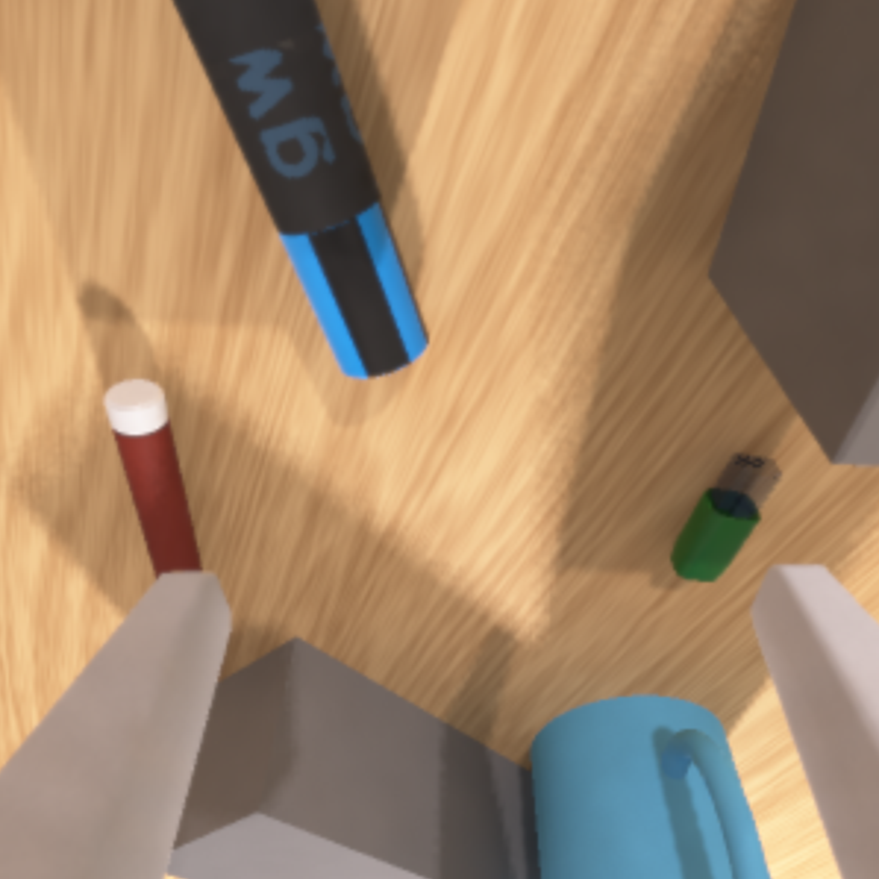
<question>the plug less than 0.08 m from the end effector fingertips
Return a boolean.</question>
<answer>false</answer>
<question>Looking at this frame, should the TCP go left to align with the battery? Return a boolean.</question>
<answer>true</answer>
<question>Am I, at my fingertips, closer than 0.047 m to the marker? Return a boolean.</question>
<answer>false</answer>
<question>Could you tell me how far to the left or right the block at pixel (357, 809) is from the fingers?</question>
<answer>0.039 m left</answer>
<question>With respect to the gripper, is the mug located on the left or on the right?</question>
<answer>right</answer>
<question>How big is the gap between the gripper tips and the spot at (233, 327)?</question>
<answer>0.095 m</answer>
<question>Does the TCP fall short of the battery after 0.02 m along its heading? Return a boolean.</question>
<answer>true</answer>
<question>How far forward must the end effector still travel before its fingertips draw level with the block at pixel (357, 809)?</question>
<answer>0.027 m</answer>
